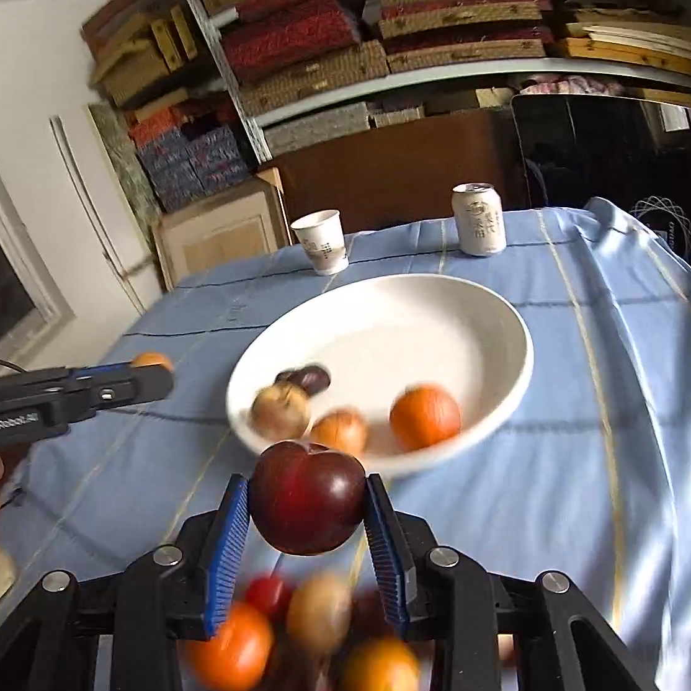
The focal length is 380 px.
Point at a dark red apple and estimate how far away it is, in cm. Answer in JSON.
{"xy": [307, 505], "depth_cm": 11.0}
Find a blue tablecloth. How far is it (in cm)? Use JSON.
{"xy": [614, 462], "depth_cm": 18.8}
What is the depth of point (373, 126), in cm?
110.3
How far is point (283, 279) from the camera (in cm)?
59.3
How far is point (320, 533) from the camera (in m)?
0.112
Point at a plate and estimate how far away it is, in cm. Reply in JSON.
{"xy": [403, 338], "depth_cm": 36.0}
